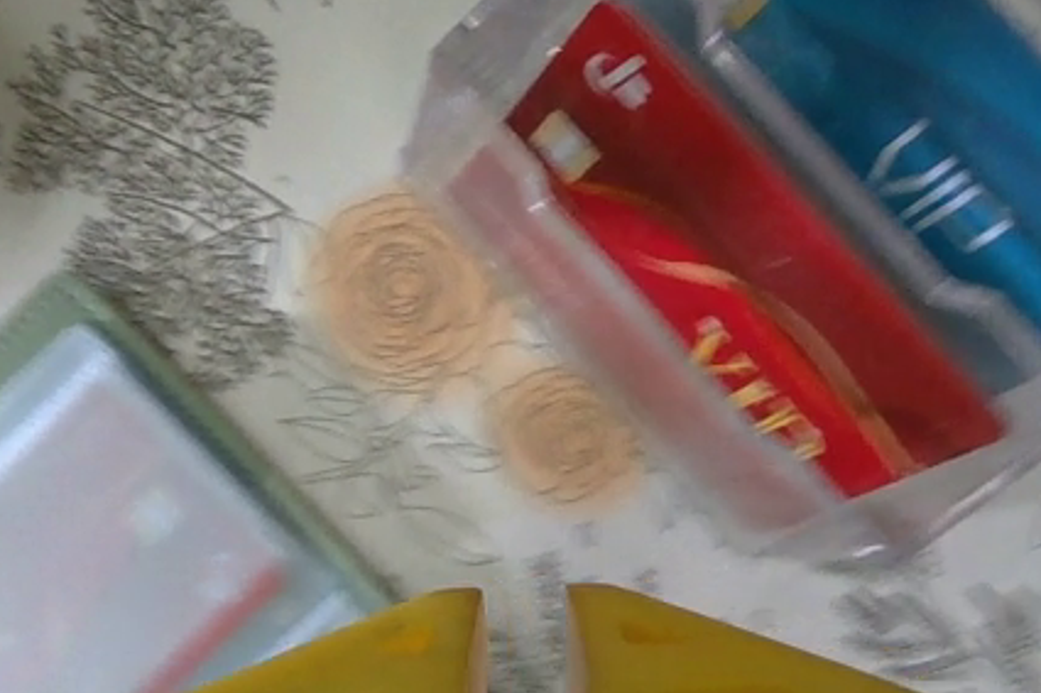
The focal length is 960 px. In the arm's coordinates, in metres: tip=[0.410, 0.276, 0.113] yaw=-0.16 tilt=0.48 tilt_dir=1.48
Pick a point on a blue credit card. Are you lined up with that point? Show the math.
Blue credit card: pixel (983, 153)
Where the gripper would land: (537, 467)
Offset right in the picture ≈ 0.064 m
Offset up in the picture ≈ 0.052 m
Picture right, in the arm's axes = (cos(yaw), sin(yaw)) = (cos(-0.16), sin(-0.16)) = (0.987, -0.159)
Picture up, in the arm's axes = (-sin(yaw), cos(yaw)) = (0.159, 0.987)
Move = offset right * picture right + offset up * picture up = 0.064 * (0.987, -0.159) + 0.052 * (0.159, 0.987) = (0.071, 0.041) m
New position = tip + move = (0.410, 0.276) + (0.071, 0.041) = (0.481, 0.317) m
Distance to move = sqrt(0.071^2 + 0.041^2) = 0.082 m
Lined up (within 0.02 m)? 0.082 >= 0.02, so no
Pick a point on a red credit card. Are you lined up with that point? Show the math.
Red credit card: pixel (618, 121)
Where the gripper would land: (537, 467)
Offset right in the picture ≈ 0.013 m
Offset up in the picture ≈ 0.061 m
Picture right, in the arm's axes = (cos(yaw), sin(yaw)) = (cos(-0.16), sin(-0.16)) = (0.987, -0.159)
Picture up, in the arm's axes = (-sin(yaw), cos(yaw)) = (0.159, 0.987)
Move = offset right * picture right + offset up * picture up = 0.013 * (0.987, -0.159) + 0.061 * (0.159, 0.987) = (0.023, 0.058) m
New position = tip + move = (0.410, 0.276) + (0.023, 0.058) = (0.433, 0.334) m
Distance to move = sqrt(0.023^2 + 0.058^2) = 0.062 m
Lined up (within 0.02 m)? 0.062 >= 0.02, so no
